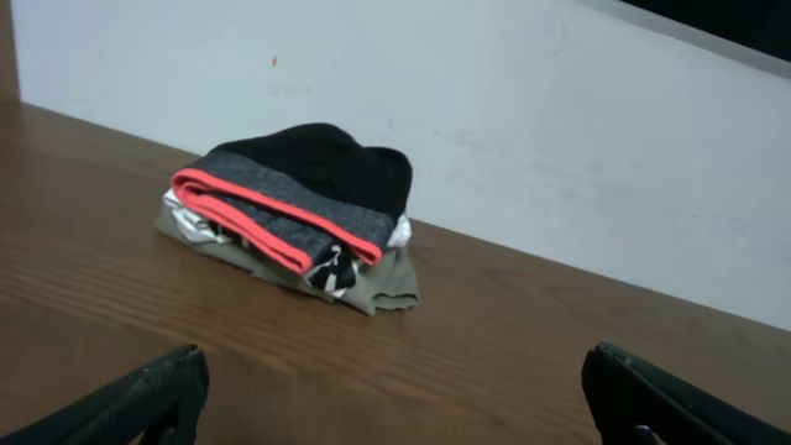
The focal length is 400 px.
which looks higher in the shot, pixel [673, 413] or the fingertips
In the shot, the fingertips appear higher than pixel [673, 413].
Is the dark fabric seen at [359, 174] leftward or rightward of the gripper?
To center on the dark fabric seen at [359, 174], the arm must translate left.
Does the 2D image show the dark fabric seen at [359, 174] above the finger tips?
Yes.
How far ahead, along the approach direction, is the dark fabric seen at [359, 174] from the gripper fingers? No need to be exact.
Counting only the direction the gripper points, the dark fabric seen at [359, 174] is ahead of the jaw tips by 12 inches.
